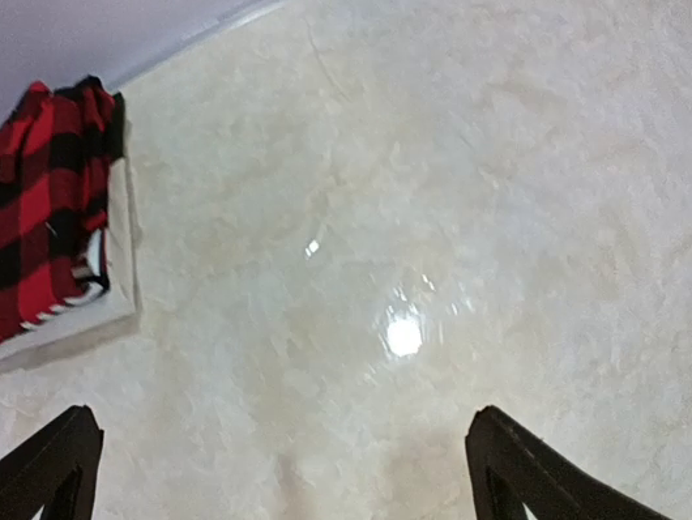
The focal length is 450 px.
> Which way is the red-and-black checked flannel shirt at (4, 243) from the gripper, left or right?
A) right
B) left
B) left
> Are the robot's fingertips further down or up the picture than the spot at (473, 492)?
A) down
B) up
B) up
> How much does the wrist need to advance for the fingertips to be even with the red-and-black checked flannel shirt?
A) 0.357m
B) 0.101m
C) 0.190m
C) 0.190m
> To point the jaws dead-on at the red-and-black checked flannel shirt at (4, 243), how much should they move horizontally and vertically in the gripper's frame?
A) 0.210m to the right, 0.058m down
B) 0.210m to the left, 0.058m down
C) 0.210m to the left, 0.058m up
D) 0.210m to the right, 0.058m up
B) 0.210m to the left, 0.058m down
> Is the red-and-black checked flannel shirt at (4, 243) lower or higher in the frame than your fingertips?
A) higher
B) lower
A) higher
